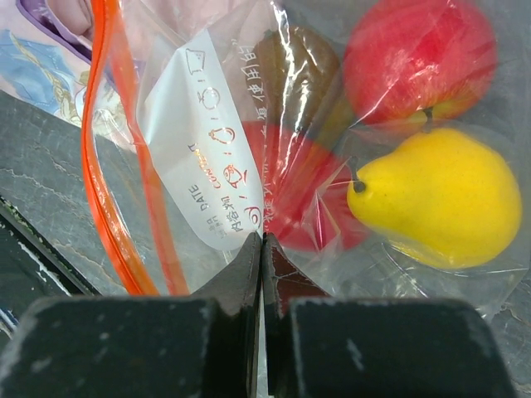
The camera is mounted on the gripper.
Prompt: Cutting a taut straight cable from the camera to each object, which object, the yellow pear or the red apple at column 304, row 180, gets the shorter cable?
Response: the yellow pear

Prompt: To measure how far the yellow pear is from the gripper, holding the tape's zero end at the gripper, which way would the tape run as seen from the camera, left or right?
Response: right

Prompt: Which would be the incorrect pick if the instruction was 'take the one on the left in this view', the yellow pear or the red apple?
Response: the yellow pear

